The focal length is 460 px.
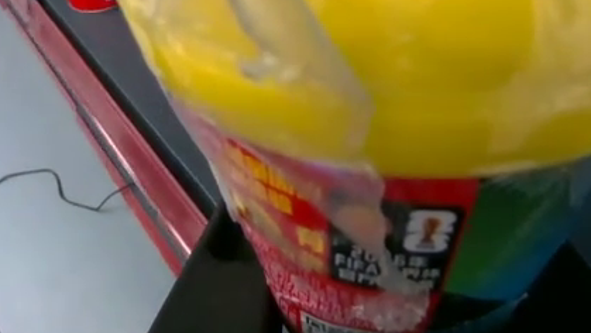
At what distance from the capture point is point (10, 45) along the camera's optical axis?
1.948m

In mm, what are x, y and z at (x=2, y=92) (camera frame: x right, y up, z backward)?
(-1093, 280, -1801)

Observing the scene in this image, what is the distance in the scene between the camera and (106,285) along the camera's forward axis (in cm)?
129.6

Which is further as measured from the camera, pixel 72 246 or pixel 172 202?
pixel 72 246

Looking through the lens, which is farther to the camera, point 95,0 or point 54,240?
point 54,240

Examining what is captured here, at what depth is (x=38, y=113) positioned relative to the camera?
1702 mm

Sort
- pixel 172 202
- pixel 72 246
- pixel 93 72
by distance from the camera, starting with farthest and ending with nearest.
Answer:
1. pixel 72 246
2. pixel 93 72
3. pixel 172 202

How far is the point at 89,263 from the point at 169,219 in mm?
1137

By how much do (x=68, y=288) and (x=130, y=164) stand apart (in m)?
1.103

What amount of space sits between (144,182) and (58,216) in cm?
124.2

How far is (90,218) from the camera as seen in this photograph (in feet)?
4.679

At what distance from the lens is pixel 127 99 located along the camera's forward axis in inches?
15.53

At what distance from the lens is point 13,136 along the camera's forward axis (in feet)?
5.471

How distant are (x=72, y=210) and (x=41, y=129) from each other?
1.293ft

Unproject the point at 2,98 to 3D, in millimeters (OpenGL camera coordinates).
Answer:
(-1081, 255, -1781)

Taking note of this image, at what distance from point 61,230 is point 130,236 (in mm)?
229

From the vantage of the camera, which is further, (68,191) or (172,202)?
(68,191)

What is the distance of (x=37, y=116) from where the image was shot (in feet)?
5.574

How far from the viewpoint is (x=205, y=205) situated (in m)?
0.318

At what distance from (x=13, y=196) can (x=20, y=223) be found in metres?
0.115

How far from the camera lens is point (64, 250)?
138.6cm

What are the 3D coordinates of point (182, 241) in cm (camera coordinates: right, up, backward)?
(-7.7, -5.2, -33.0)

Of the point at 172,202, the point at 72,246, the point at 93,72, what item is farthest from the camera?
the point at 72,246
